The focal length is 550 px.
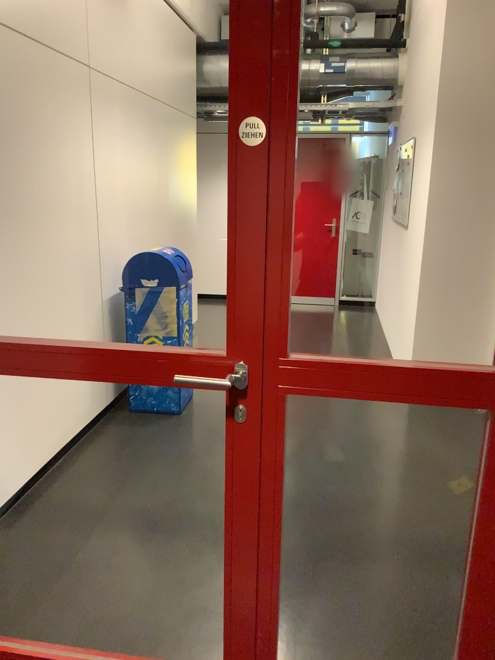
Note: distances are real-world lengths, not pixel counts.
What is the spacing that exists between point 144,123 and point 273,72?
10.7 feet

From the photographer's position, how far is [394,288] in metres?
4.40

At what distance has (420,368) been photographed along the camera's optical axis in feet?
4.27

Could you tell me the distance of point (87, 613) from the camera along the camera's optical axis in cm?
196

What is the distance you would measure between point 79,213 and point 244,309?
2125 mm

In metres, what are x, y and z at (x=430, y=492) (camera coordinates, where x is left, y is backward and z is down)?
(-0.93, -2.80, 0.84)

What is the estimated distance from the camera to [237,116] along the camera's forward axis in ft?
3.92

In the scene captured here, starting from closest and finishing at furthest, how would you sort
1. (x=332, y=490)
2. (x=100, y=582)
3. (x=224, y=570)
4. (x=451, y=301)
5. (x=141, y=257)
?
(x=224, y=570)
(x=100, y=582)
(x=332, y=490)
(x=141, y=257)
(x=451, y=301)

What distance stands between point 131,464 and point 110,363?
1.78 metres

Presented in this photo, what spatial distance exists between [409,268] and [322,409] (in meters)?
1.24

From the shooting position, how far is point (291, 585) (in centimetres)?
214

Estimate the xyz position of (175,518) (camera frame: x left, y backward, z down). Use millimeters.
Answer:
(340, -2555, 884)

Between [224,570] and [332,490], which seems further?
[332,490]

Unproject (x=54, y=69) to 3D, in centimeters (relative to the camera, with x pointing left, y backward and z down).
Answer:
(98, -276, -130)

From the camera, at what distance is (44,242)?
2734mm

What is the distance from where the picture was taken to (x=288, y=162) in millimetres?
1212

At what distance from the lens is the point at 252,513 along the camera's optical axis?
1.44 m

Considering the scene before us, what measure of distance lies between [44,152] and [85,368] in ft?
5.57

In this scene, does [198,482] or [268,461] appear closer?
[268,461]

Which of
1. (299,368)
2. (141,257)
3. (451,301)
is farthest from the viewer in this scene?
(451,301)

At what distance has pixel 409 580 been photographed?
2.18 meters

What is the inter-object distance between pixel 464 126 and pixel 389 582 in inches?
111
